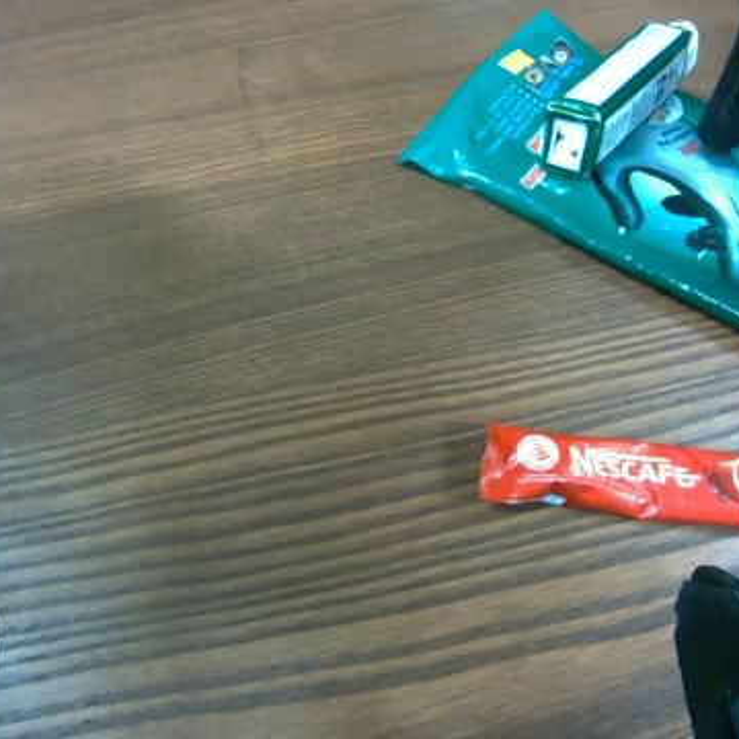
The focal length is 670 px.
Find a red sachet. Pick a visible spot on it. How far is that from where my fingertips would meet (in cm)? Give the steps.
Where the fingertips would meet: at (333, 607), depth ~ 9.5 cm
Red sachet: at (616, 475), depth ~ 24.6 cm
Forward = object depth - fingertip depth = 24.6 - 9.5 = 15.1 cm
Right of the fingertips ~ 10.3 cm
Down from the fingertips ~ 0.5 cm
Straight-line distance = sqrt(forward**2 + right**2 + down**2) = sqrt(15.1**2 + 10.3**2 + 0.5**2) = 18.3 cm
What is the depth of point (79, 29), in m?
0.379
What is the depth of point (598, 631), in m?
0.228
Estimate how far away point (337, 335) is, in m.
0.283
